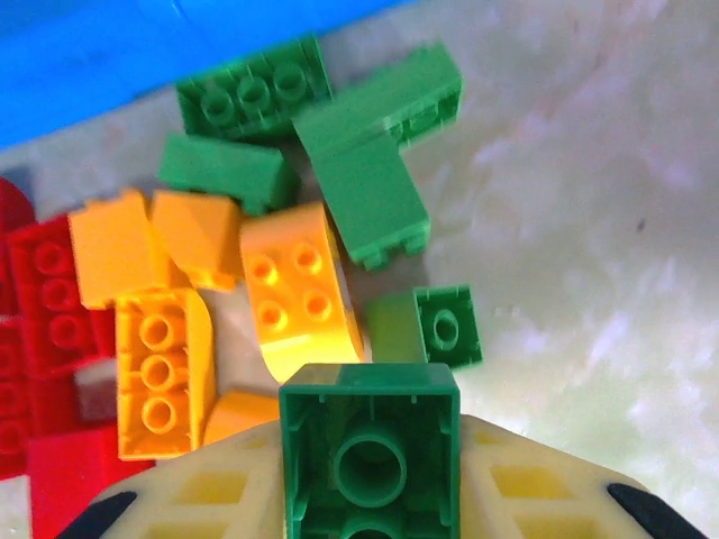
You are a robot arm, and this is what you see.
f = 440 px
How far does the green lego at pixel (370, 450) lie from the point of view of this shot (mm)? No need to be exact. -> 84mm
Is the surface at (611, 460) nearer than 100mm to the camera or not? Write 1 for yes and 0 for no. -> 0
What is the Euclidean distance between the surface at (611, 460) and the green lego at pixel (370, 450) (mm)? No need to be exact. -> 131mm
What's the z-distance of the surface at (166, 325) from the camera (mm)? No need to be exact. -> 175mm
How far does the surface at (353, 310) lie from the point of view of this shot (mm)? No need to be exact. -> 175mm
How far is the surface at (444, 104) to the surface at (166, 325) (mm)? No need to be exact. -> 142mm
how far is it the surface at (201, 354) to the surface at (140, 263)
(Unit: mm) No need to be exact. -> 43mm
